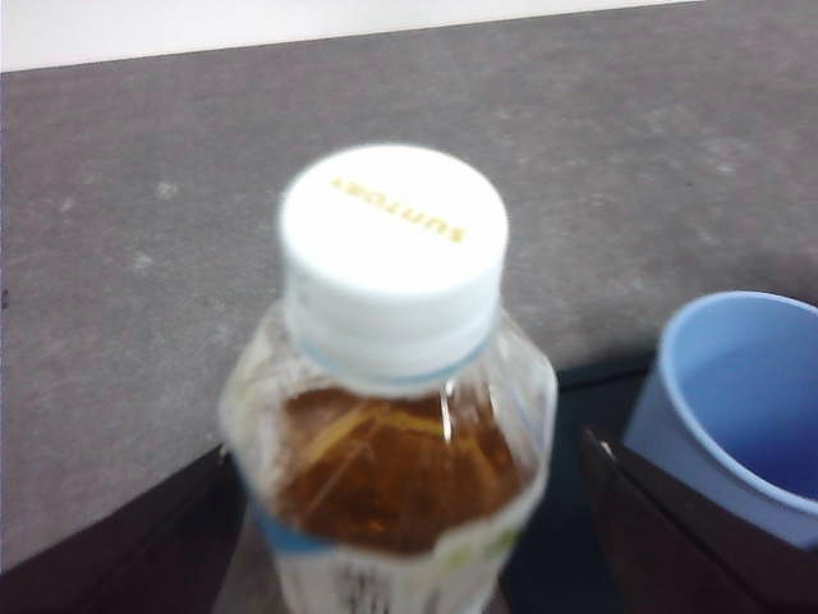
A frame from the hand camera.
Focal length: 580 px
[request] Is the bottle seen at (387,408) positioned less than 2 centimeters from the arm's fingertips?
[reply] No
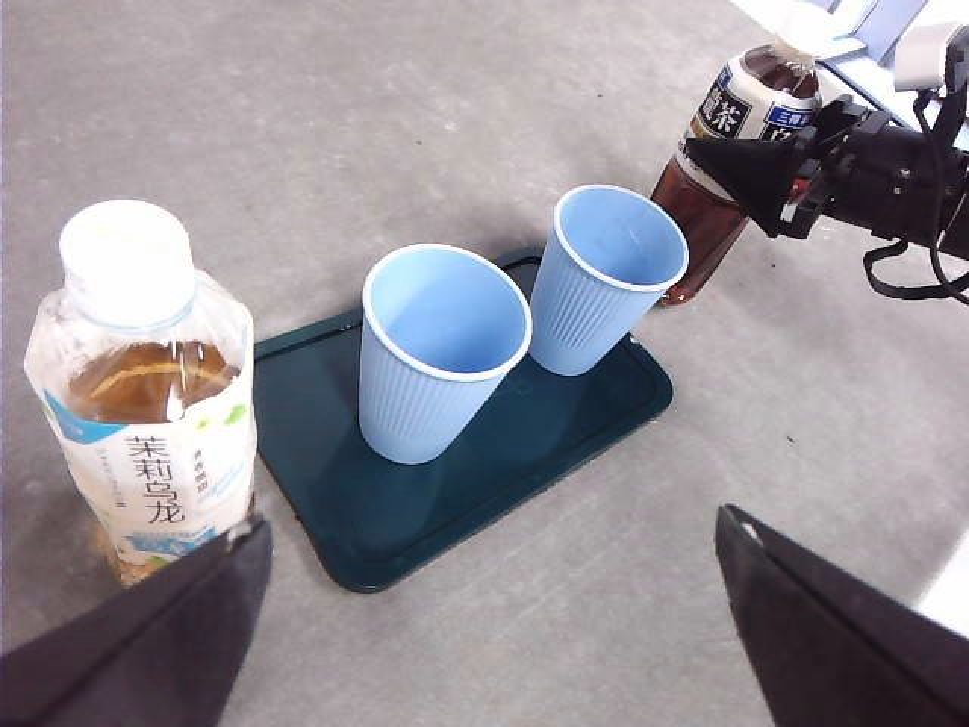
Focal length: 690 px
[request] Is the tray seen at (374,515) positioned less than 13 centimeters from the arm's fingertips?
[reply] No
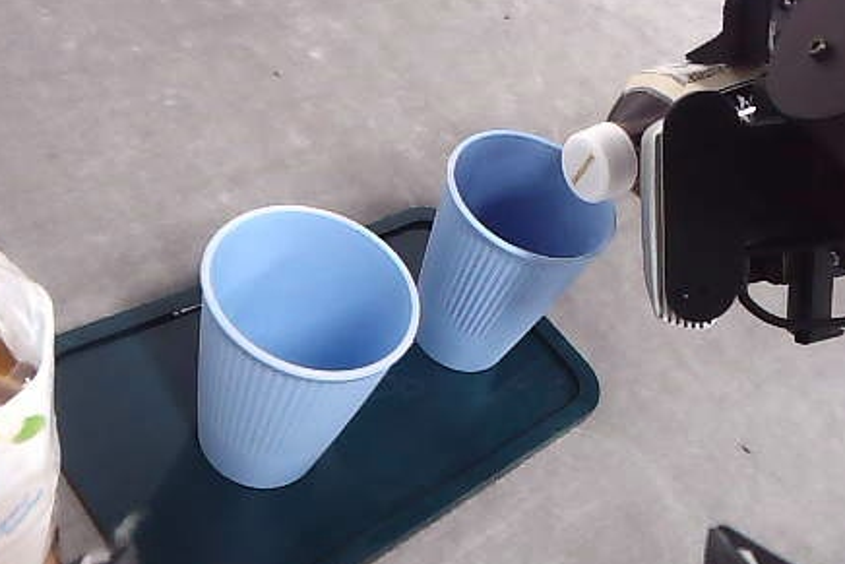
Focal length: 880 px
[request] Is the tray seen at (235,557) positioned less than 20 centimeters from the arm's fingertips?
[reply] No
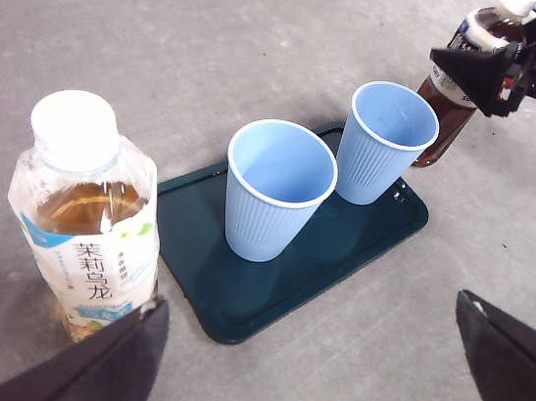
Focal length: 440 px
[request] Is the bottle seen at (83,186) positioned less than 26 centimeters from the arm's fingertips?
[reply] Yes
